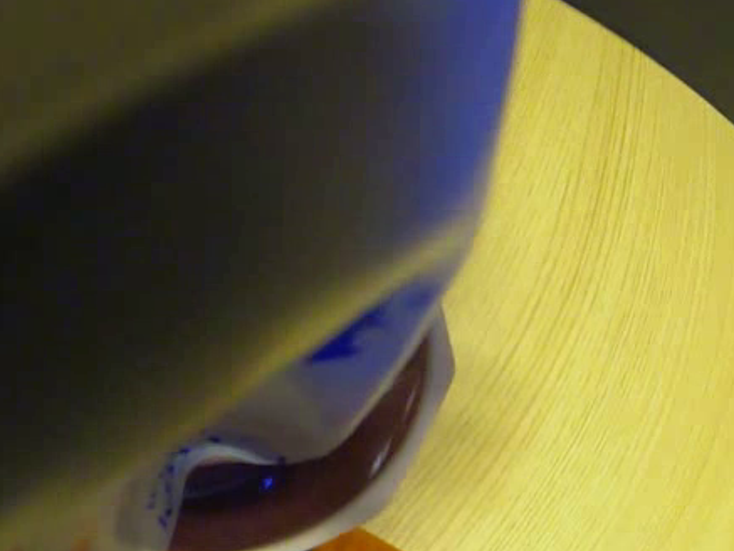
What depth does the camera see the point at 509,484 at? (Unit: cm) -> 17.0
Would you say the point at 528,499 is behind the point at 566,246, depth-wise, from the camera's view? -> No
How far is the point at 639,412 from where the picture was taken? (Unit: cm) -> 19.4
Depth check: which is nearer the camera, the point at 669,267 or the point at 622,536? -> point at 622,536
